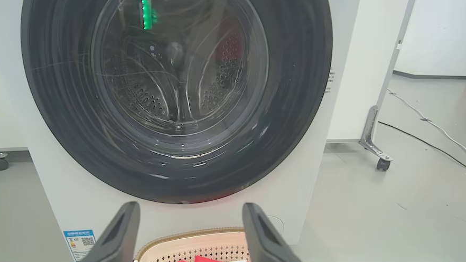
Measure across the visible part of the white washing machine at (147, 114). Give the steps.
True size ≈ 55.3 cm
Opposite edges: (17, 114), (331, 114)
Size in the image = 331 − 17 = 314 px
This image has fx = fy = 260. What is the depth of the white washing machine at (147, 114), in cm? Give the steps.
Depth = focal length × true size ÷ size in the image = 260 × 55.3 ÷ 314 = 45.8 cm
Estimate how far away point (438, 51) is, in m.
2.656
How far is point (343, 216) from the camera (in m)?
0.801
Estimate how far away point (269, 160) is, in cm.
46.4
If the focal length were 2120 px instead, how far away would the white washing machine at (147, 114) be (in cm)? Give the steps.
Depth = focal length × true size ÷ size in the image = 2120 × 55.3 ÷ 314 = 373.4 cm
